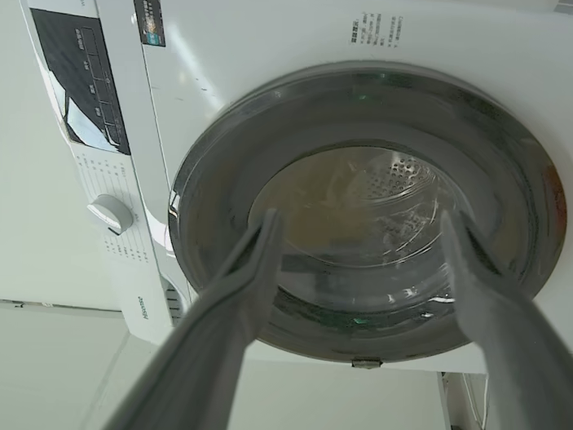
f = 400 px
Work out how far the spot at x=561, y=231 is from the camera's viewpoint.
0.435 meters
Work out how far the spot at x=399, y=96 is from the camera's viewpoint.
0.364 meters
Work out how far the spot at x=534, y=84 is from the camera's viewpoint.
0.371 meters
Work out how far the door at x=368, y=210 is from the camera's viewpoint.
0.558 meters
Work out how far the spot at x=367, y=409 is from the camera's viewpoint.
1.351 meters
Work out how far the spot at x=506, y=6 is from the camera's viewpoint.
0.336 meters
